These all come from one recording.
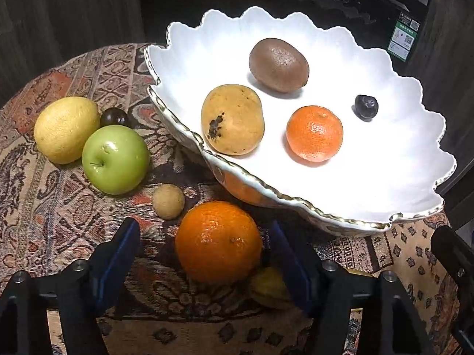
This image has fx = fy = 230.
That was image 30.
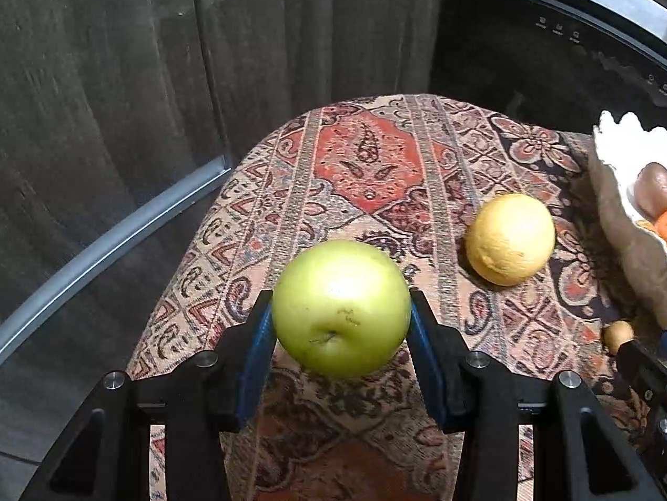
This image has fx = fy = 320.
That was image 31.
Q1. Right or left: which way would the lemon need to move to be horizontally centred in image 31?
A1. left

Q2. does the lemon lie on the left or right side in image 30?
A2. left

